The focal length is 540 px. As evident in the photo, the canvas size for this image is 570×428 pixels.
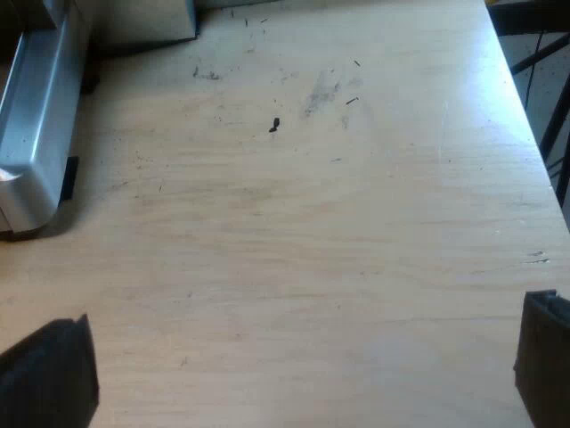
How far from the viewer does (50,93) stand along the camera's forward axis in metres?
0.34

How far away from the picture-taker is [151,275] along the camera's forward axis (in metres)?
0.32

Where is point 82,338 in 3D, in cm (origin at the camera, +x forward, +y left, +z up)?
(9.8, 3.7, -2.0)

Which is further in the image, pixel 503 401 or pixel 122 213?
pixel 122 213

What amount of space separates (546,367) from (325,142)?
10.95 inches

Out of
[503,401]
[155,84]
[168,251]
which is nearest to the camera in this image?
[503,401]

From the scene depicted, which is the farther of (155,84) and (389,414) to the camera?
(155,84)

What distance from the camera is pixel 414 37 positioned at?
0.40 m

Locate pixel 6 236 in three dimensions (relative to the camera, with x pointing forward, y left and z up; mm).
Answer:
(345, 180, -8)

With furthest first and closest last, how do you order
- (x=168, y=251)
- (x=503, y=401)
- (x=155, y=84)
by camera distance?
(x=155, y=84) → (x=168, y=251) → (x=503, y=401)

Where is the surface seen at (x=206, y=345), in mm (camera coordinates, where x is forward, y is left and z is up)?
(291, 46, -65)

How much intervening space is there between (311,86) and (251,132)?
0.188 feet

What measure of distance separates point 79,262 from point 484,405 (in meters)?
0.24

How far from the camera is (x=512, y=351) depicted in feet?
0.89

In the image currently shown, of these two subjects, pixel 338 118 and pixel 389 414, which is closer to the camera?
pixel 389 414

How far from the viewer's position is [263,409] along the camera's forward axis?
27.0 centimetres

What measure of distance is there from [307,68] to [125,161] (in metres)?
0.15

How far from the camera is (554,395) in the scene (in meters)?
0.09

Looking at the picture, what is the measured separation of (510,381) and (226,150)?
220mm

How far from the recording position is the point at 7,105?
32.7 centimetres

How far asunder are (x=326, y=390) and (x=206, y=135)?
19.3 centimetres

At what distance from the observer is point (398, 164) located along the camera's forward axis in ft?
1.13

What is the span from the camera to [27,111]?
32.7 cm
